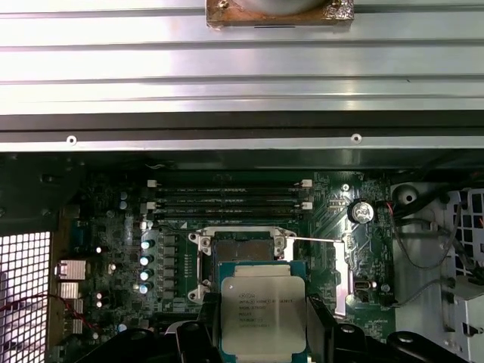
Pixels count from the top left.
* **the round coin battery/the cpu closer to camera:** The cpu
